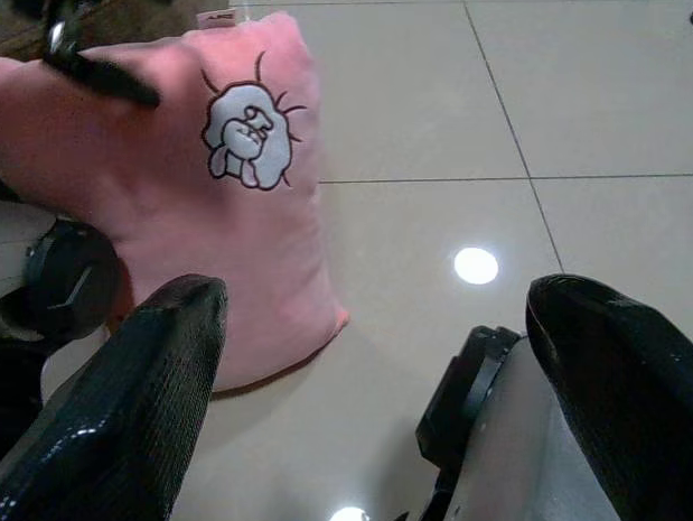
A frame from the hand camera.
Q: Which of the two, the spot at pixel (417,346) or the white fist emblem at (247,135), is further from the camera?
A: the spot at pixel (417,346)
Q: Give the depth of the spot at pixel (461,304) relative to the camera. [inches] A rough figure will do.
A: approximately 23in
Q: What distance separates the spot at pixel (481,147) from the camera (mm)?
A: approximately 766mm
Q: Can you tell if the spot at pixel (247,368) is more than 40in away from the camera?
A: no
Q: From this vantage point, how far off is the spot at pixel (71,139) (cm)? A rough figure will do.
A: approximately 30cm
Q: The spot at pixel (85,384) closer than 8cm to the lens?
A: yes
